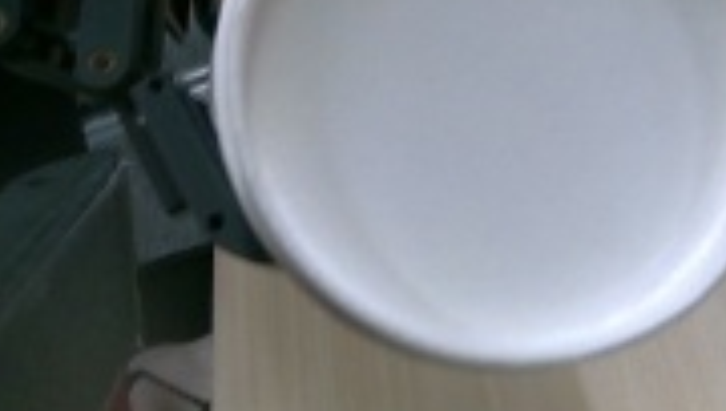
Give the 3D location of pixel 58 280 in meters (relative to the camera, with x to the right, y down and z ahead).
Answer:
(-0.027, 0.006, 0.079)

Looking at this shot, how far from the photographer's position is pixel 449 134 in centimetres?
9.8

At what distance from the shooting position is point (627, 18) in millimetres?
97

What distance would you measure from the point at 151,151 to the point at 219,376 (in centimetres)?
14.0

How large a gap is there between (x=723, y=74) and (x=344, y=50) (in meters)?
0.043

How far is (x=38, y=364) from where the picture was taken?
0.075 metres

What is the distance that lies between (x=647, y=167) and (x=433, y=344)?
0.103ft

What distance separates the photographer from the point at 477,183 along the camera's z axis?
3.86 inches

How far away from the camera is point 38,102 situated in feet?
1.519

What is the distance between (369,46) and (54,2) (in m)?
0.091

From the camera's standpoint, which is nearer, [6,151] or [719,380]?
[719,380]

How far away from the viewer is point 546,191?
0.321ft

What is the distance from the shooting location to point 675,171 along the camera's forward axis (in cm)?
9.8

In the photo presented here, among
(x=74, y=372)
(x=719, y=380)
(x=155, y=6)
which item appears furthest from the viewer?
(x=719, y=380)

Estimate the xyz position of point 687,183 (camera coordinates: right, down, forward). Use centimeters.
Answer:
(3.7, -0.3, 9.8)

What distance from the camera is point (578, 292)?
0.096m

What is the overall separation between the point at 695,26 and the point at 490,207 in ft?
0.102

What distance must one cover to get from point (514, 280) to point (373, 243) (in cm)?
1.6

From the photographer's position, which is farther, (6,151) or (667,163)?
(6,151)

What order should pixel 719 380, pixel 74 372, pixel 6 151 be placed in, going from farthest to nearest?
pixel 6 151 > pixel 719 380 > pixel 74 372

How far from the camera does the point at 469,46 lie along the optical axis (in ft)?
0.320

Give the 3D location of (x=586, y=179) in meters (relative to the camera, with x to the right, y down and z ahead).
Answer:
(0.025, -0.003, 0.098)

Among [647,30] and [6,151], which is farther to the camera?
[6,151]
